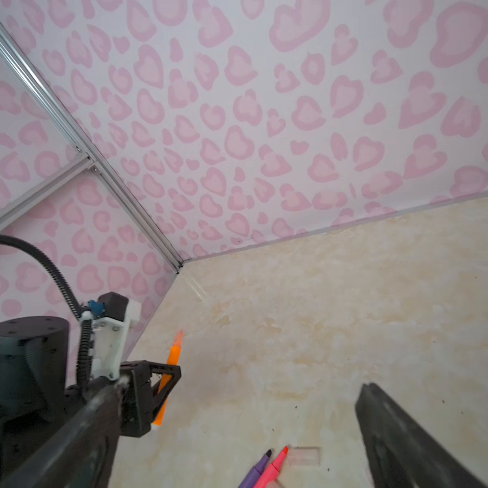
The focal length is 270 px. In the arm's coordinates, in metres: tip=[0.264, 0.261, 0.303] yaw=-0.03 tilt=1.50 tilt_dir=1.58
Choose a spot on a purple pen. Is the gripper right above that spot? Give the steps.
Purple pen: pixel (257, 470)
Going straight down, the gripper lands: below the image
Error right in the image ≈ -0.136 m
Error up in the image ≈ 0.101 m
Image right, in the arm's axes = (cos(yaw), sin(yaw)) = (cos(-0.03), sin(-0.03)) = (1.000, -0.030)
Image up, in the arm's axes = (-sin(yaw), cos(yaw)) = (0.030, 1.000)
Move = error right × image right + error up × image up = -0.136 × (1.000, -0.030) + 0.101 × (0.030, 1.000) = (-0.133, 0.105) m
Goal = tip + move = (0.264, 0.261) + (-0.133, 0.105) = (0.131, 0.366) m
Distance to move = √((-0.133)² + 0.105²) = 0.169 m
Lined up (within 0.02 m)? 0.169 ≥ 0.02, so no
